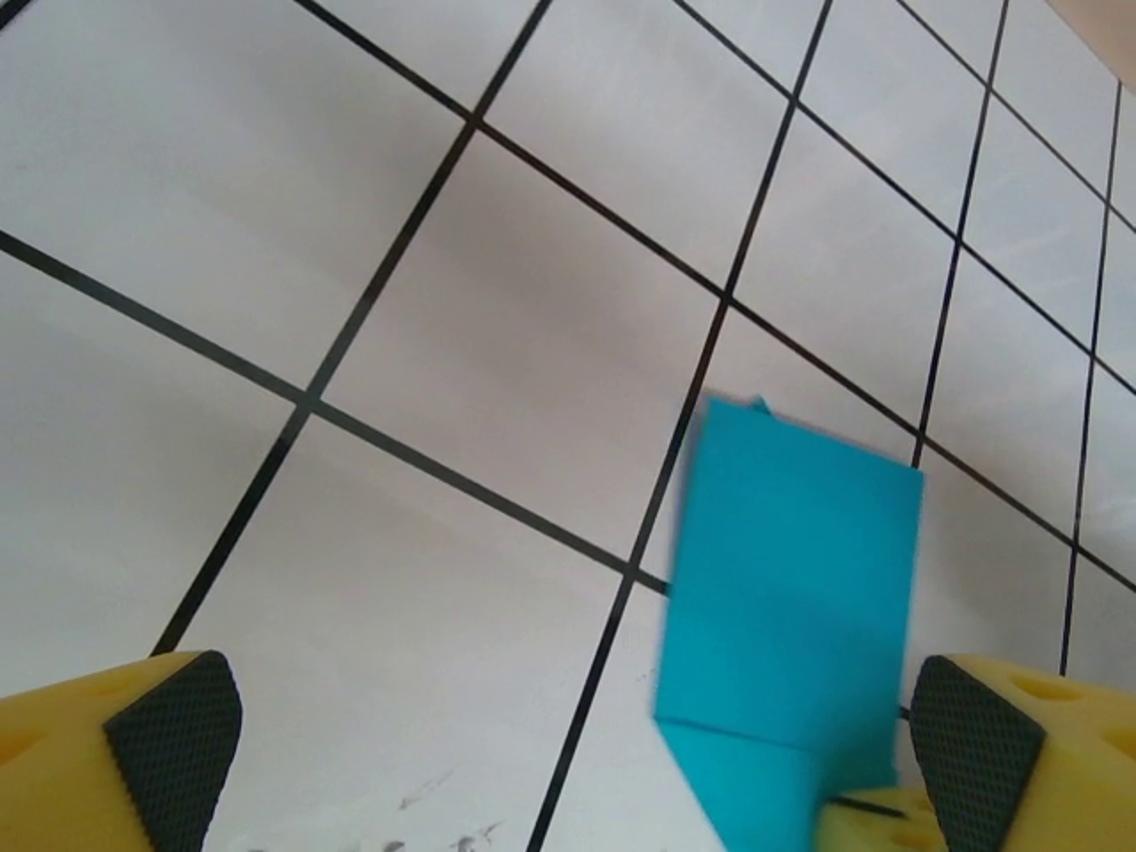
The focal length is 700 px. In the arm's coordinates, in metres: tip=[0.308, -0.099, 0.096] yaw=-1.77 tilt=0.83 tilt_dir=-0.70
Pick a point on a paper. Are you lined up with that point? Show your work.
Paper: pixel (790, 604)
Where the gripper would land, going straight down: (402, 648)
Error right in the picture ≈ 0.124 m
Error up in the picture ≈ 0.011 m
Picture right, in the arm's axes = (cos(yaw), sin(yaw)) = (cos(-1.77), sin(-1.77)) = (-0.198, -0.980)
Picture up, in the arm's axes = (-sin(yaw), cos(yaw)) = (0.980, -0.198)
Move = error right × picture right + error up × picture up = 0.124 × (-0.198, -0.980) + 0.011 × (0.980, -0.198) = (-0.014, -0.124) m
Target = tip + move = (0.308, -0.099) + (-0.014, -0.124) = (0.294, -0.223) m
Length of the move = √((-0.014)² + (-0.124)²) = 0.125 m
Lined up (within 0.02 m)? 0.125 ≥ 0.02, so no
